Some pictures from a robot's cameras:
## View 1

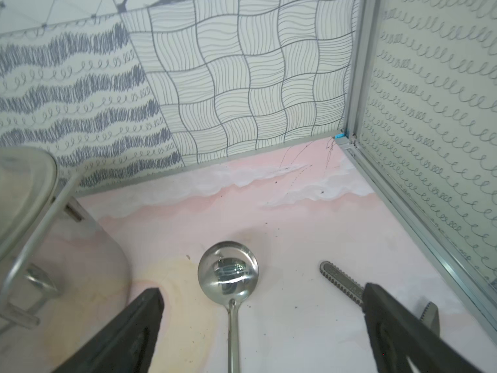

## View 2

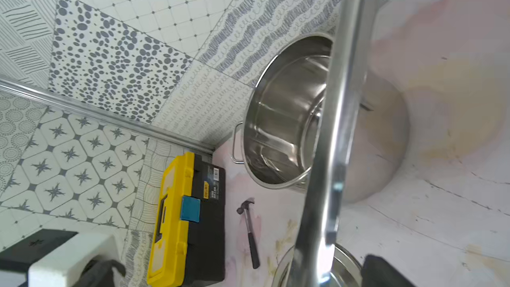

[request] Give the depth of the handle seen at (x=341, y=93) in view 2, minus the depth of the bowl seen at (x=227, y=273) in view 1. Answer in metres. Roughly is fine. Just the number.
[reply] -0.18
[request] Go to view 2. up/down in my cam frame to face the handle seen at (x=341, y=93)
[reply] up
